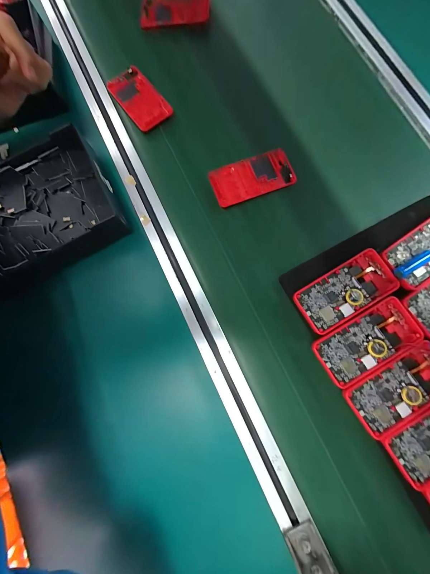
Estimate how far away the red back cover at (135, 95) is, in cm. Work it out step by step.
Opposite edges: (119, 74), (160, 123)
Physical span ≈ 10.4 cm
Span in pixels = √((160 − 119)² + (123 − 74)²) = 64 px
Focal length ≈ 240 px
Depth = focal length × physical span / span in pixels = 240 × 10.4 / 64 = 39.0 cm
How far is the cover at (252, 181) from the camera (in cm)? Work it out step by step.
Opposite edges: (213, 191), (290, 164)
Physical span ≈ 12.3 cm
Span in pixels = √((290 − 213)² + (191 − 164)²) = 82 px
Depth = focal length × physical span / span in pixels = 240 × 12.3 / 82 = 36.0 cm
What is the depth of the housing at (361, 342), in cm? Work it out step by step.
Opposite edges: (324, 368), (410, 314)
Physical span ≈ 12.6 cm
Span in pixels = √((410 − 324)² + (368 − 314)²) = 102 px
Depth = focal length × physical span / span in pixels = 240 × 12.6 / 102 = 29.6 cm
